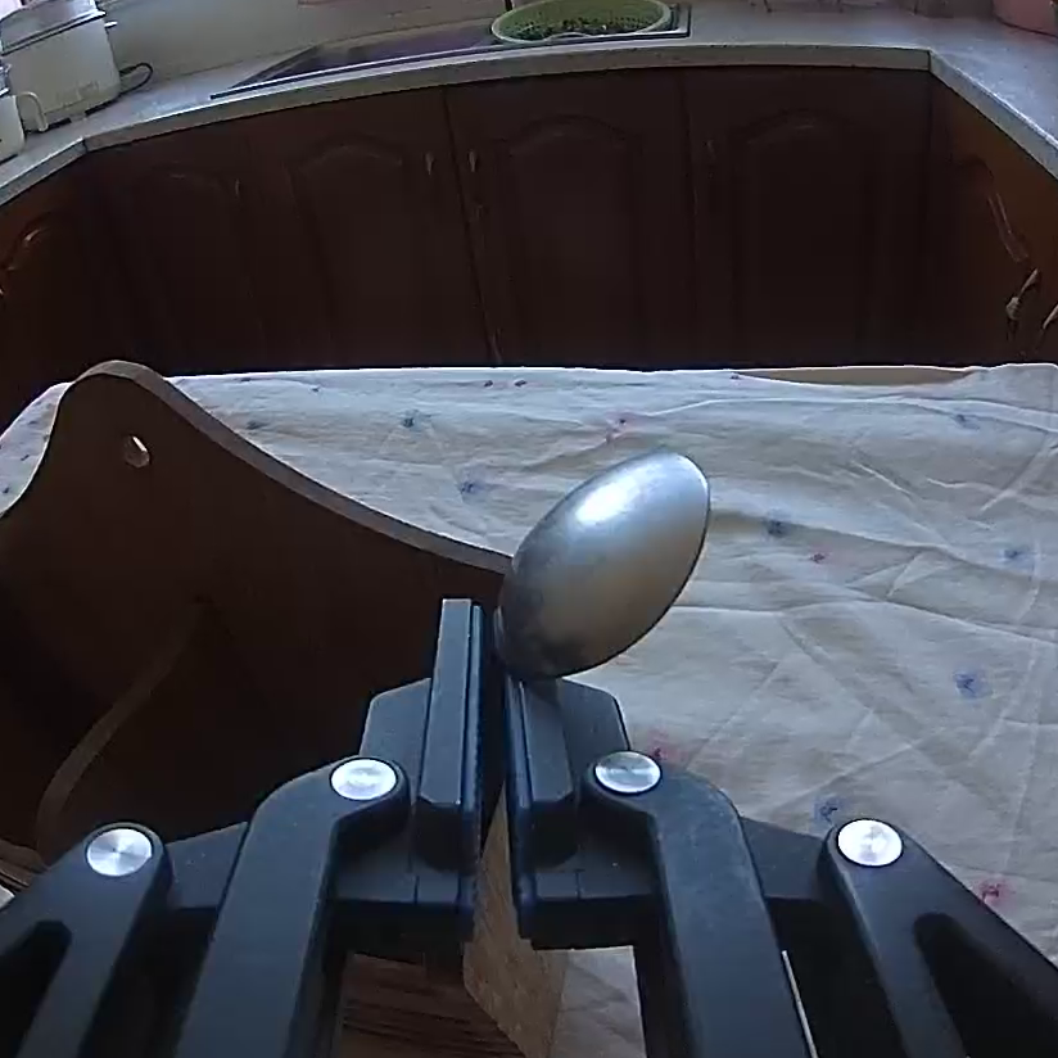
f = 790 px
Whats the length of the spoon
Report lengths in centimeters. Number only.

3.5

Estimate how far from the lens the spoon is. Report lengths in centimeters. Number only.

9.2

